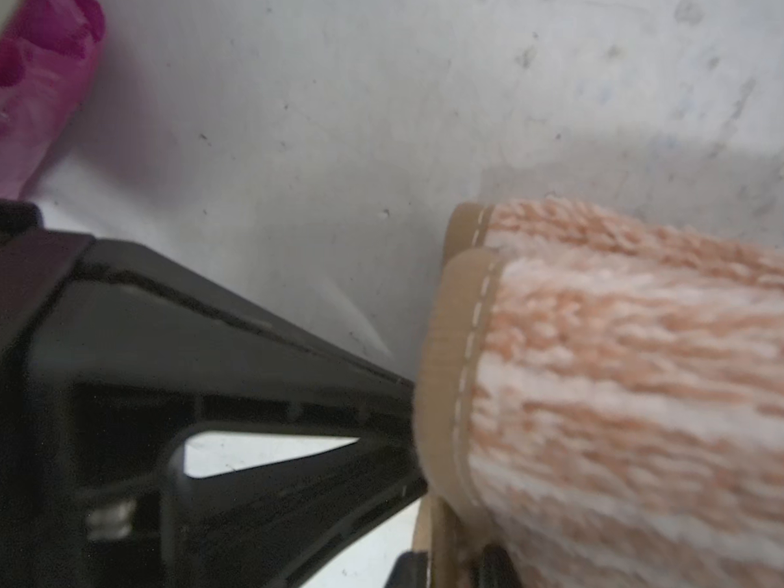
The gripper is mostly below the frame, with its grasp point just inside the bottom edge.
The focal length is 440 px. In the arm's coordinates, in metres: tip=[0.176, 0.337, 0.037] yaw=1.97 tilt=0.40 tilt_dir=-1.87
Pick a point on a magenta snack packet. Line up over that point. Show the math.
Magenta snack packet: pixel (21, 90)
Where the gripper would land: (458, 574)
Error right in the picture ≈ -0.106 m
Error up in the picture ≈ 0.097 m
Picture right, in the arm's axes = (cos(yaw), sin(yaw)) = (cos(1.97), sin(1.97)) = (-0.389, 0.921)
Picture up, in the arm's axes = (-sin(yaw), cos(yaw)) = (-0.921, -0.389)
Move = error right * picture right + error up * picture up = -0.106 * (-0.389, 0.921) + 0.097 * (-0.921, -0.389) = (-0.048, -0.135) m
Target = tip + move = (0.176, 0.337) + (-0.048, -0.135) = (0.128, 0.202) m
Distance to move = sqrt((-0.048)^2 + (-0.135)^2) = 0.143 m
Lined up already (within 0.02 m)? 0.143 >= 0.02, so no
